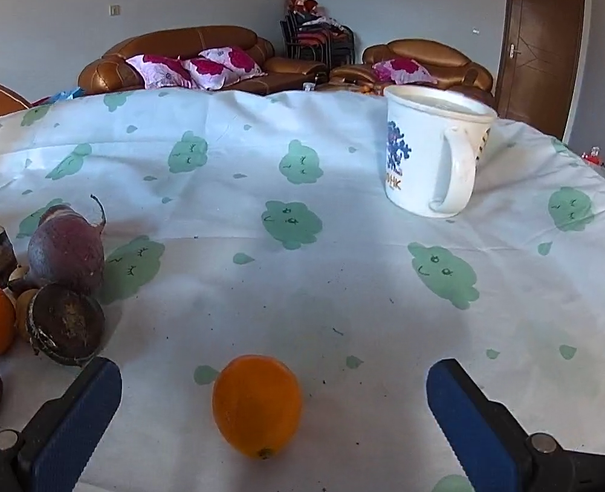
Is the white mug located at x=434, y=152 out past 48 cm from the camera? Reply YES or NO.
NO
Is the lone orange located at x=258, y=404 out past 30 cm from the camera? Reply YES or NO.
NO
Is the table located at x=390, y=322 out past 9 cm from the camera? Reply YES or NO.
YES
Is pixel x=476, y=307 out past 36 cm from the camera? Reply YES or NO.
NO
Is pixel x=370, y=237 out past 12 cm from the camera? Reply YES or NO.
YES
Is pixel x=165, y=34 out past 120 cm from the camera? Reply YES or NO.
YES
